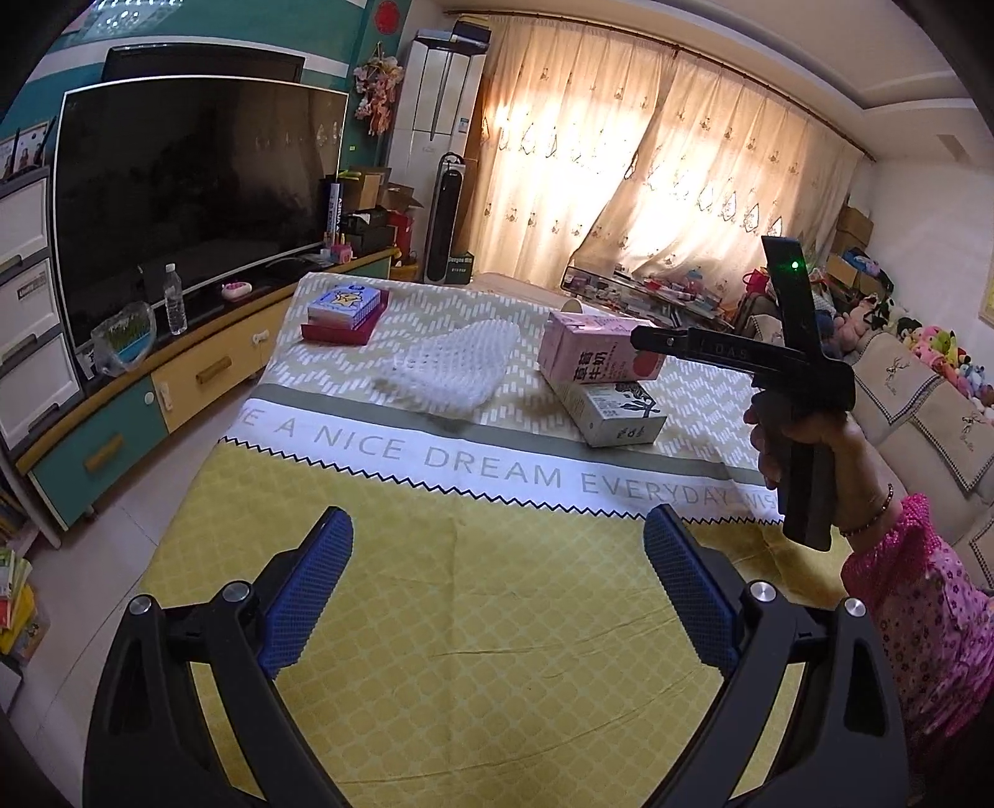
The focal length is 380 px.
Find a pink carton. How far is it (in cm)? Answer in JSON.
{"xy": [581, 346], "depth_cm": 28.6}
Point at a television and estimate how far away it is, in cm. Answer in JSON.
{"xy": [222, 172], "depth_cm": 96.0}
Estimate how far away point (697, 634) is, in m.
0.069
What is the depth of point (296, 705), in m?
0.110
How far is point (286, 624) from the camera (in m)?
0.066
